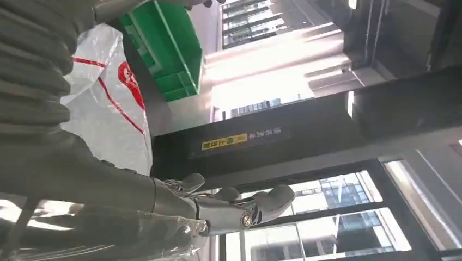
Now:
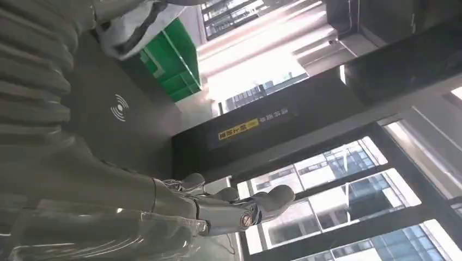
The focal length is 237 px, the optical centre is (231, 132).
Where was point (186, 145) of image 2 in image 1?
[167, 149]
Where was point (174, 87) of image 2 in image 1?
[170, 86]
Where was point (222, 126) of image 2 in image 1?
[208, 136]
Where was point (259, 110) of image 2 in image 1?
[251, 125]
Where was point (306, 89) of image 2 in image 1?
[305, 111]
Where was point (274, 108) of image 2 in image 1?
[267, 125]
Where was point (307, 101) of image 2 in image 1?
[304, 125]
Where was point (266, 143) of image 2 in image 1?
[251, 162]
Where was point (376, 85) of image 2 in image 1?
[382, 119]
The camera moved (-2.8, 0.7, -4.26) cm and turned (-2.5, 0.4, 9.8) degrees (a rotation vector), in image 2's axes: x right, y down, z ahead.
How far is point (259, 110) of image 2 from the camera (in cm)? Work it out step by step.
Match in image 1: (251, 125)
Lens distortion: small
With the camera's turn undone = (251, 125) rotated by (2.5, -0.4, -9.8) degrees = (247, 112)
Shift in x = 247 - 259 = -12 px
Pixels from centre = 247 - 231 = 16 px
Depth = (focal length * move right - pixels from centre * move ahead) / shift = (237 * (-2.8) - 16 * (-4.26)) / (-12) = (-663.6 - (-68.16)) / (-12) = -595.44 / (-12) = 49.6 cm
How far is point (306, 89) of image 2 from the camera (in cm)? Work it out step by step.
Match in image 1: (305, 111)
Lens distortion: small
With the camera's turn undone = (305, 111) rotated by (2.5, -0.4, -9.8) degrees = (298, 88)
Shift in x = 298 - 306 = -8 px, too small to triangulate
Depth ~ 48.3 cm
